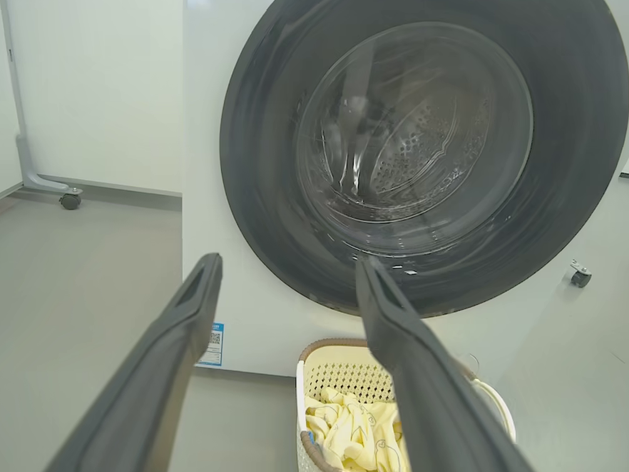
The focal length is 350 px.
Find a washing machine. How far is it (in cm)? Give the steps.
Position in the image: (418, 97)
Edges: (184, 173), (617, 173)
Apparent size = 617 - 184 = 433 px
Real size ≈ 52.6 cm
Depth = focal length * real size / apparent size = 350 * 52.6 / 433 = 42.5 cm
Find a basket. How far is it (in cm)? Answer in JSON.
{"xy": [339, 366], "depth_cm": 58.4}
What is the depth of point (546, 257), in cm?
45.6
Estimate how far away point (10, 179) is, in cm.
106.4
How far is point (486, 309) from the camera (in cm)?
55.1
